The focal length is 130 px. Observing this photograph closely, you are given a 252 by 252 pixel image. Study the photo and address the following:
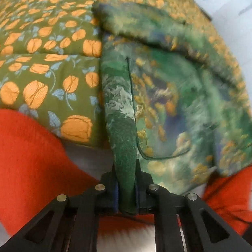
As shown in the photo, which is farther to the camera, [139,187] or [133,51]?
[133,51]

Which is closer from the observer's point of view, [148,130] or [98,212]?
[98,212]

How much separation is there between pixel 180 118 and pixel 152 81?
7.6 cm

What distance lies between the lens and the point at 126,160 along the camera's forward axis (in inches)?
3.52

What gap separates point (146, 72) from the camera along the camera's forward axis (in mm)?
198

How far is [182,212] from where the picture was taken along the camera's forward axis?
59mm

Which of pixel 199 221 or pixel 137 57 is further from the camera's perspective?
pixel 137 57

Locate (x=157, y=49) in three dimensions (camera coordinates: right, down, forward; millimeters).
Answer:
(67, -167, 228)

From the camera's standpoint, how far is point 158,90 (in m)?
0.191

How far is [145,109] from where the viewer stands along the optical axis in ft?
0.555

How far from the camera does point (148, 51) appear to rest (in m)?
0.223

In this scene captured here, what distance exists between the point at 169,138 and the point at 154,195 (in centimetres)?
11.2

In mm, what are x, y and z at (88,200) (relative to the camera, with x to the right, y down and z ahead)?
(-22, 43, 61)

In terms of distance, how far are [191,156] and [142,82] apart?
0.136 m

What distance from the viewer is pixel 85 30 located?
204mm

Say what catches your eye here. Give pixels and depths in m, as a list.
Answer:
- bunched green garment [126, 138]: 0.097 m

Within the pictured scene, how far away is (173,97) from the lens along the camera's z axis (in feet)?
0.655

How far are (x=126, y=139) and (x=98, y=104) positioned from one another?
9.2cm
